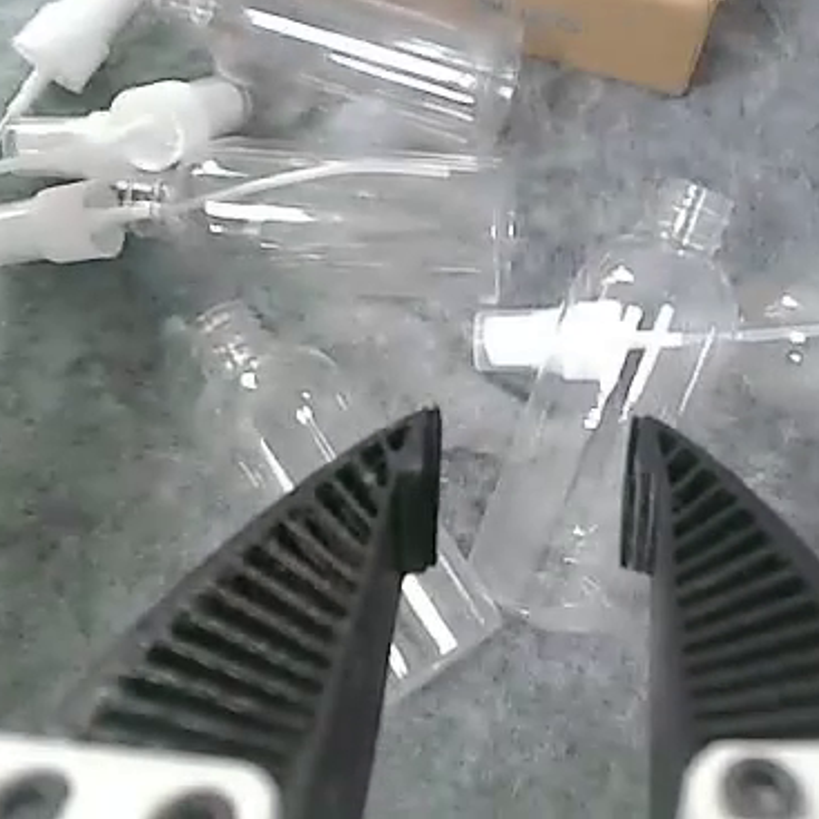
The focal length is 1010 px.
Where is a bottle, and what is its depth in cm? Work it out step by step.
Location: (545, 543)
Opposite edges: (541, 626), (688, 183)
Apparent size = sqrt((688 - 541)^2 + (626 - 183)^2) = 467 px
Real size: about 13.3 cm
Depth = focal length * real size / apparent size = 1010 * 13.3 / 467 = 28.8 cm
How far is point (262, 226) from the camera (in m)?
0.309
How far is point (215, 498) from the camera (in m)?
0.289
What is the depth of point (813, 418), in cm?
28.1
